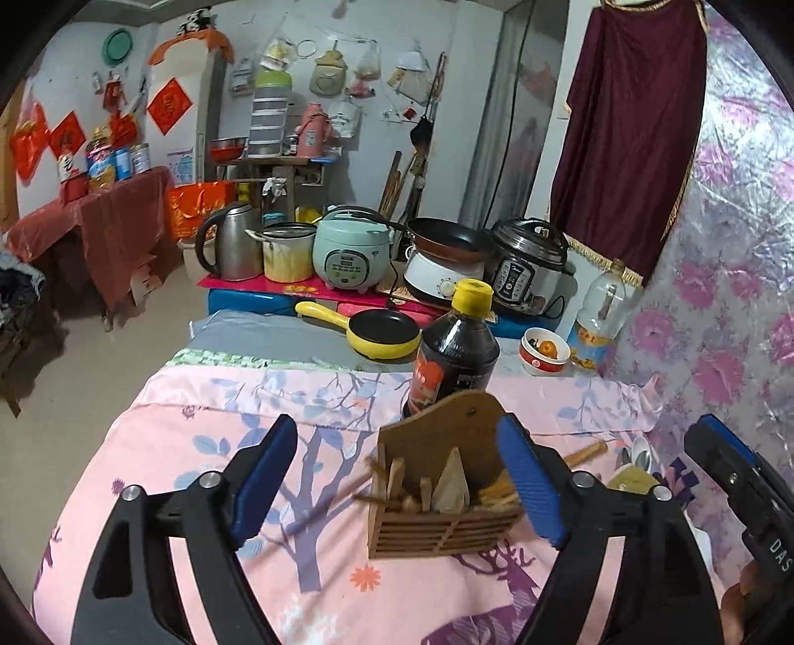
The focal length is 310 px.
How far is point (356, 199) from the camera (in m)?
2.13
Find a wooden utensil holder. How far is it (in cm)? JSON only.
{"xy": [437, 531], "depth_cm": 24.1}
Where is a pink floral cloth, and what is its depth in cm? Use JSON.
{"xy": [198, 426], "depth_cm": 36.7}
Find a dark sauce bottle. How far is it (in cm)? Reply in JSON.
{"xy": [457, 357], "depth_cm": 25.7}
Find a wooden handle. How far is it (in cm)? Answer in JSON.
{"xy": [587, 452], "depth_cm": 19.8}
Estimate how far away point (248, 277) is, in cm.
82.3
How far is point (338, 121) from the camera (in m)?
1.65
